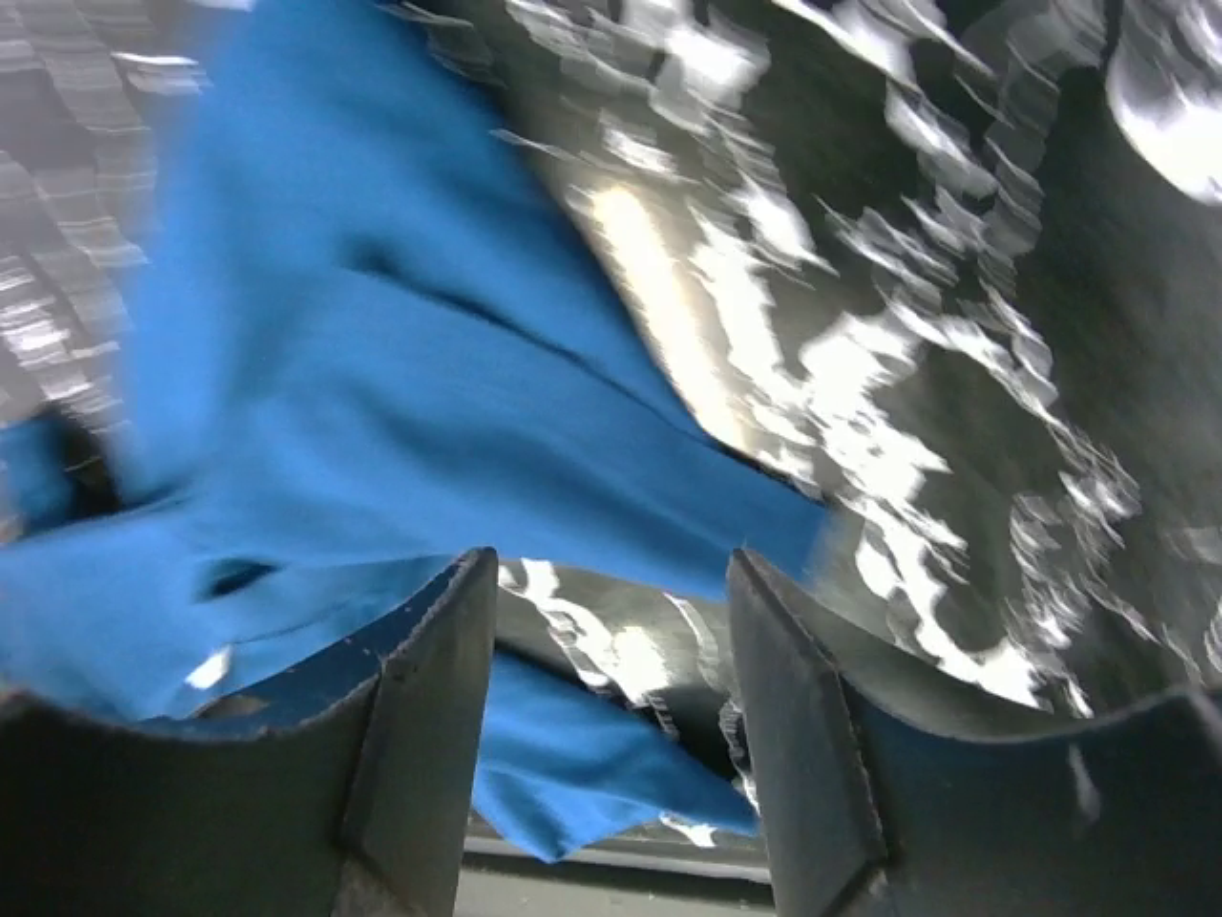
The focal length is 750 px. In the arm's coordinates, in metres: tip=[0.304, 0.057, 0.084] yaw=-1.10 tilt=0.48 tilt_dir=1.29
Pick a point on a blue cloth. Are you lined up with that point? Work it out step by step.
Blue cloth: at (384, 367)
Spot straight below the gripper: (712, 398)
Gap right in the image ≈ -0.090 m
Gap up in the image ≈ 0.006 m
Image right, in the arm's axes = (cos(yaw), sin(yaw)) = (cos(-1.10), sin(-1.10)) = (0.454, -0.891)
Image up, in the arm's axes = (-sin(yaw), cos(yaw)) = (0.891, 0.454)
Move = gap right × image right + gap up × image up = -0.090 × (0.454, -0.891) + 0.006 × (0.891, 0.454) = (-0.036, 0.083) m
Target = tip + move = (0.304, 0.057) + (-0.036, 0.083) = (0.268, 0.140) m
Length of the move = √((-0.036)² + 0.083²) = 0.090 m
Lined up (within 0.02 m)? 0.090 ≥ 0.02, so no
